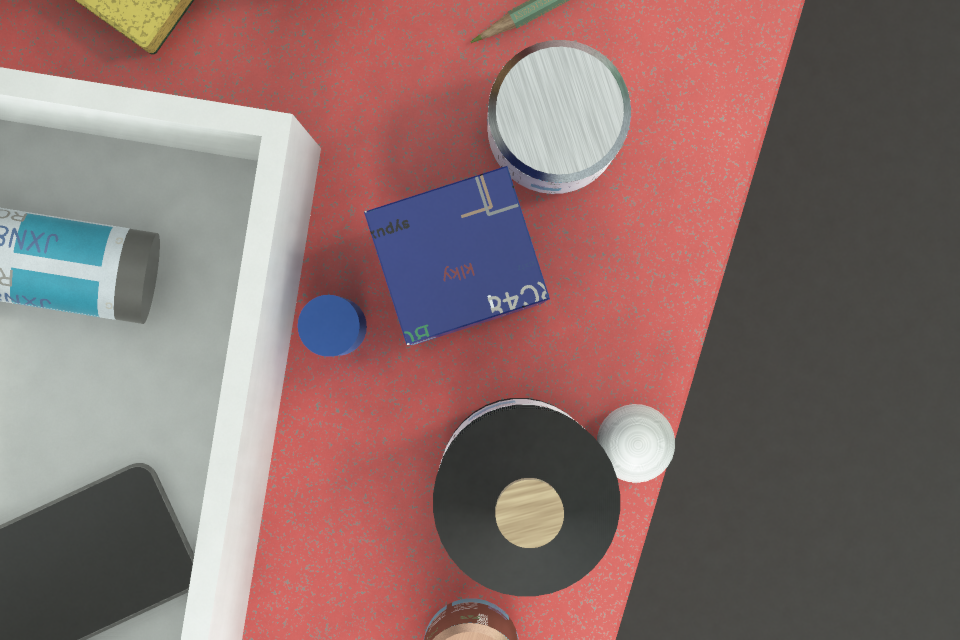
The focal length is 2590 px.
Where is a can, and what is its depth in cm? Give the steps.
Pixel: (557, 116)
Edges: (493, 84), (620, 148)
Size in the image = sqrt((620 - 493)**2 + (148 - 84)**2) = 142 px
True size ~ 7.3 cm
Distance = focal length * true size / size in the image = 2590 * 7.3 / 142 = 133.1 cm
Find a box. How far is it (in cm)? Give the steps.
Pixel: (457, 256)
Edges: (386, 279), (528, 233)
Size in the image = sqrt((528 - 386)**2 + (279 - 233)**2) = 149 px
True size ~ 7.2 cm
Distance = focal length * true size / size in the image = 2590 * 7.2 / 149 = 125.2 cm
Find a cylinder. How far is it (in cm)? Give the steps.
Pixel: (331, 325)
Edges: (298, 326), (366, 326)
Size in the image = 366 - 298 = 68 px
True size ~ 3.7 cm
Distance = focal length * true size / size in the image = 2590 * 3.7 / 68 = 140.9 cm
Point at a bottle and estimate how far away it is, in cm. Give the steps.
Pixel: (525, 498)
Edges: (450, 439), (598, 562)
Size in the image = sqrt((598 - 450)**2 + (562 - 439)**2) = 192 px
True size ~ 9.0 cm
Distance = focal length * true size / size in the image = 2590 * 9.0 / 192 = 121.4 cm
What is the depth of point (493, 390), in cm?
144.6
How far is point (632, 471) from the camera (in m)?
1.409
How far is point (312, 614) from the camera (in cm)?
144.5
